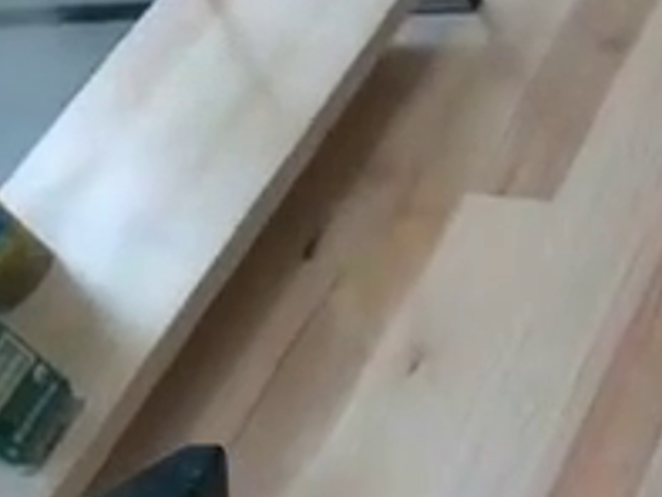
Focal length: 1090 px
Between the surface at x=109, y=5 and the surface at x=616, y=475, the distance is 283.3cm.
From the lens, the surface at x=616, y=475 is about 36.0cm away.
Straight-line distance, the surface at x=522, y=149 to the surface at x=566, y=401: 14.1cm.
